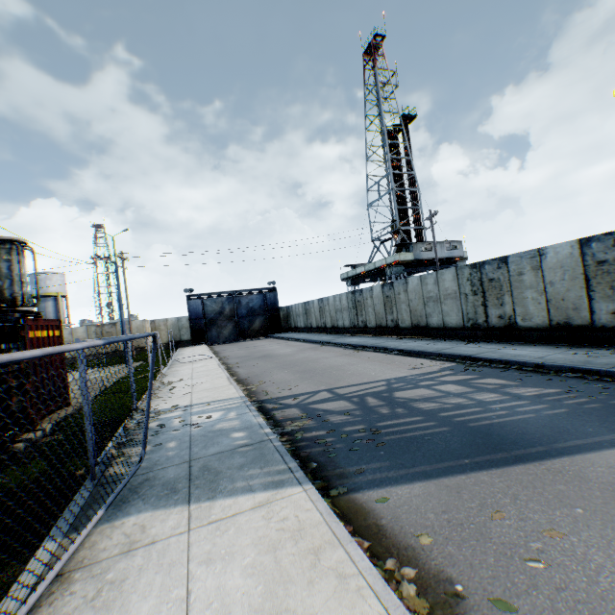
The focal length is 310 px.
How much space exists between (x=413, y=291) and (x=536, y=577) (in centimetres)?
1566

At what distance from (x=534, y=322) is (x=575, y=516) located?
10168 millimetres

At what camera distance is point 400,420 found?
615cm

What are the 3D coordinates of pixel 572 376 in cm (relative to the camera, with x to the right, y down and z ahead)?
(652, 169, 757)

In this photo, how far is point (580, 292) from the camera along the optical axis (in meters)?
9.92

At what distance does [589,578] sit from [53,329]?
13146 mm

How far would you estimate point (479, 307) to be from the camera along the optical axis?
13.4 m

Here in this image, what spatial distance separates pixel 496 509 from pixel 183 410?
6974 millimetres

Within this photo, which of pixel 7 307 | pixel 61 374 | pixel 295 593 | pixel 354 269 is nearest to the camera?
pixel 295 593

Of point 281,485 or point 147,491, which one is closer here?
point 281,485

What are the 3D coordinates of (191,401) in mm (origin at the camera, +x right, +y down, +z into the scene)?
(-3436, 2780, 9125)

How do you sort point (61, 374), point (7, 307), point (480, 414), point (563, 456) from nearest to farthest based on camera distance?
point (563, 456), point (480, 414), point (61, 374), point (7, 307)

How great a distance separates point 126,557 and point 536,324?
13.3 metres

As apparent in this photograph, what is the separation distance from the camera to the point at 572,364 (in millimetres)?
7875

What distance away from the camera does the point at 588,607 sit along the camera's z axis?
7.28ft

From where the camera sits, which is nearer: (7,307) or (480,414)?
(480,414)

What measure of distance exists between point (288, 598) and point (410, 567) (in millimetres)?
1128

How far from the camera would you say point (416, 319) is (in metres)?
17.3

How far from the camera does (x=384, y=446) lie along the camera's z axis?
512 centimetres

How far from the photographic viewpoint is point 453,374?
9.20 m

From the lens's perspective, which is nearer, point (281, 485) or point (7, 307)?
point (281, 485)

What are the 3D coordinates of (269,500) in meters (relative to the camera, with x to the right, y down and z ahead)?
(-0.45, 2.31, 3.68)

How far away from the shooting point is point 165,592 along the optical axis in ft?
8.42
